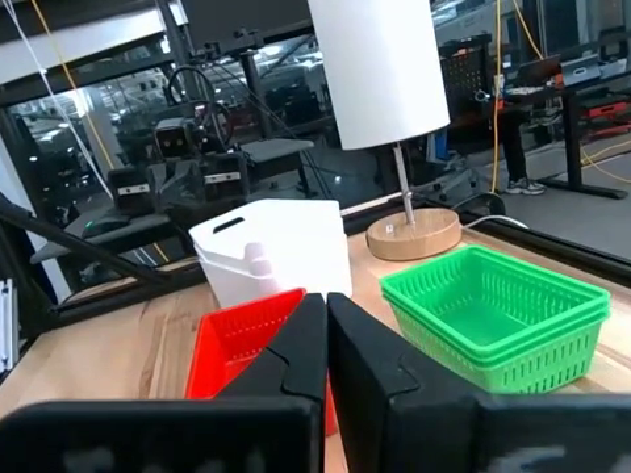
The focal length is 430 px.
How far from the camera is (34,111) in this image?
3.363m

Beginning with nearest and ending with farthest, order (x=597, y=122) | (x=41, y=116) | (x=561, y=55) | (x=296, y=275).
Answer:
(x=296, y=275) → (x=561, y=55) → (x=41, y=116) → (x=597, y=122)

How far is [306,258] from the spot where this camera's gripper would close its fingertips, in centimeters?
39.5

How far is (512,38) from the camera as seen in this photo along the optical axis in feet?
13.065

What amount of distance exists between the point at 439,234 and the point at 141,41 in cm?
379.4

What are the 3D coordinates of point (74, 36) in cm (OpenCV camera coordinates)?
(-201.7, -167.6, 340.1)

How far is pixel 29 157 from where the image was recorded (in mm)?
3379

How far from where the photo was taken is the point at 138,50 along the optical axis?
3.586 metres

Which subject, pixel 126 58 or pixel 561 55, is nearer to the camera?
pixel 561 55

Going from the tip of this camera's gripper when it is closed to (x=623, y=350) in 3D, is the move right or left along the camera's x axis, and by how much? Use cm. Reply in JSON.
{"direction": "right", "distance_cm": 25.0}

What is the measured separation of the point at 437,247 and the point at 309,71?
3.374 metres

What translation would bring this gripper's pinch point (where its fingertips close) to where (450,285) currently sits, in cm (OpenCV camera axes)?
(13.5, 3.2, 33.9)

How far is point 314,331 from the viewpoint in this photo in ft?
0.265

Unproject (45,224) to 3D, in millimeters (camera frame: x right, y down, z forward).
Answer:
(-442, -20, 663)

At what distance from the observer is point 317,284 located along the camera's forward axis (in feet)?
1.711

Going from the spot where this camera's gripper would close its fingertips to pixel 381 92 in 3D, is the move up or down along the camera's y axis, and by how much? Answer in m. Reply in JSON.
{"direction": "up", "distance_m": 0.208}

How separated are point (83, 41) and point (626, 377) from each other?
416.7cm

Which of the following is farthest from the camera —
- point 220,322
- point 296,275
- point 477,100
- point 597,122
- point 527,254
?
point 597,122

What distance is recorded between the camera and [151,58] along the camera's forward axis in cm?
356.4

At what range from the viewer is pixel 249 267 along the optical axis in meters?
0.487

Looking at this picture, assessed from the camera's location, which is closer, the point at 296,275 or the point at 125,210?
the point at 296,275

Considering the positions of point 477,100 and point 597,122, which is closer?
point 477,100

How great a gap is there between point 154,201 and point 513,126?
295.8cm

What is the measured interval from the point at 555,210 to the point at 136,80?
3.415m

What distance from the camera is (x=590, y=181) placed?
3316 mm

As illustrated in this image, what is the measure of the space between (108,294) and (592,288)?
727 millimetres

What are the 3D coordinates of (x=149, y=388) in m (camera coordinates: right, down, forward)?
(-0.188, 0.171, 0.467)
